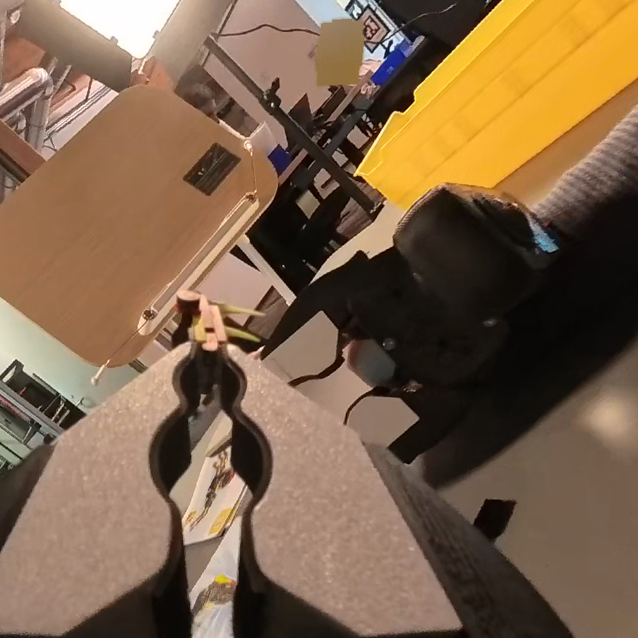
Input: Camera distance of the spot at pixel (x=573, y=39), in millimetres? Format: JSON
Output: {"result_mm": 481}
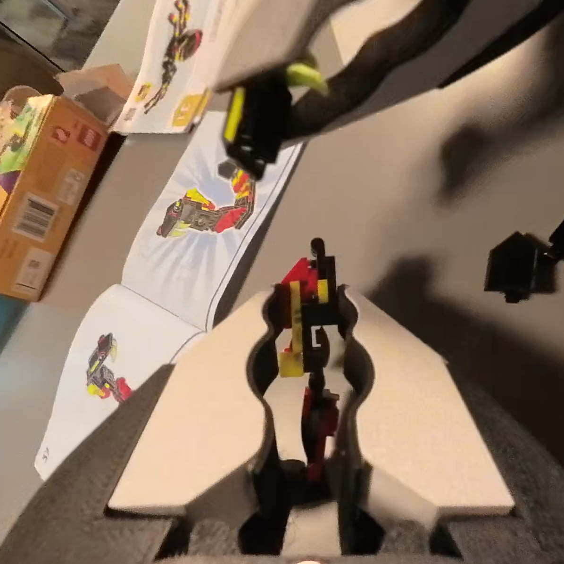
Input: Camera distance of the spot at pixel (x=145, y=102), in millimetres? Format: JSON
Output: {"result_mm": 340}
